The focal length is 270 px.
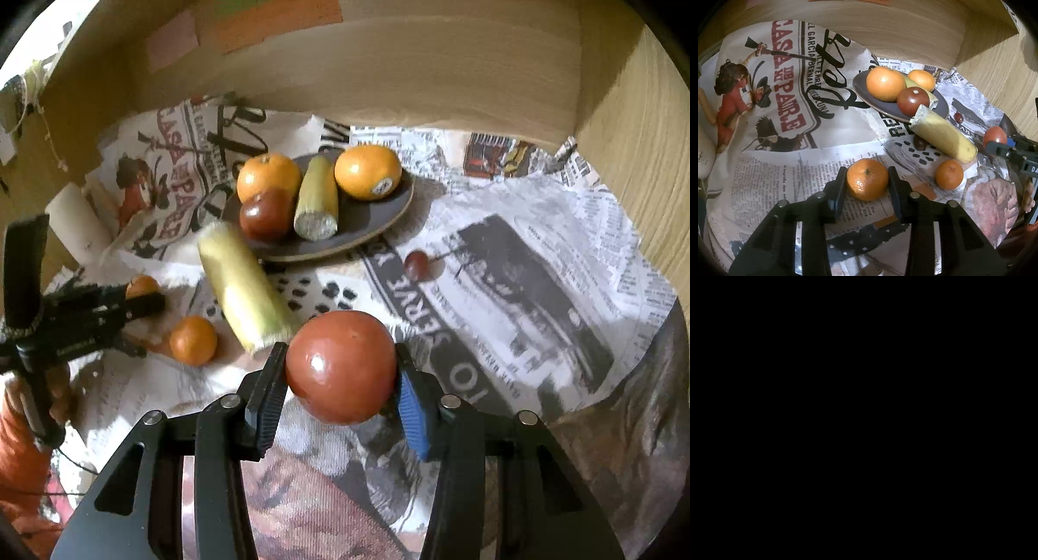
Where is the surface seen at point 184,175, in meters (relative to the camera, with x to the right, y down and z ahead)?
(-0.227, -0.151, 0.312)

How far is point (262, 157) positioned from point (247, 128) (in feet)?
0.364

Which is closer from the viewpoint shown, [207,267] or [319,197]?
[207,267]

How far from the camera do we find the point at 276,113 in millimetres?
294

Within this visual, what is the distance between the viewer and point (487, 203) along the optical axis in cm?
23.8

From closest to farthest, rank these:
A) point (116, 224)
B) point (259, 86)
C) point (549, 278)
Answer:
point (549, 278) → point (259, 86) → point (116, 224)

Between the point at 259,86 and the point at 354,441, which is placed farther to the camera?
the point at 259,86

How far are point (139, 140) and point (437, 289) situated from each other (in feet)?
1.461

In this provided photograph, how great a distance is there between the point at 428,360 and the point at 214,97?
18.09 inches

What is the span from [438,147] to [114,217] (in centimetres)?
54.2

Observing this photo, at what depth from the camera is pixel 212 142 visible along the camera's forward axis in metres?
0.290

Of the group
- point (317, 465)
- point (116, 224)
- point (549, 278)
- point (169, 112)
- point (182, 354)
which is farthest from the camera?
point (116, 224)

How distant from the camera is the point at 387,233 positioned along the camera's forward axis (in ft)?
0.727

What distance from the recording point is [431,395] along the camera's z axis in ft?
0.262

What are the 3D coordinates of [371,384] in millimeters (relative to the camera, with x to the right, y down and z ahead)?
(9, 36, 87)

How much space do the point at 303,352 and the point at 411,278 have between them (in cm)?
11.3

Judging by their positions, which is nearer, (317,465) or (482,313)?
(317,465)

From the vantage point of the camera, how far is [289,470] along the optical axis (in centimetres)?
10.7

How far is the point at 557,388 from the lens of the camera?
106 mm

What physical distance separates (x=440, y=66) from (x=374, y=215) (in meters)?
0.231

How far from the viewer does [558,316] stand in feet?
0.460

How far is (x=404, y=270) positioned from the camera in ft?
0.638

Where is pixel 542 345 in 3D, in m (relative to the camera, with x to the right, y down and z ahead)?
(0.122, 0.039, 0.128)
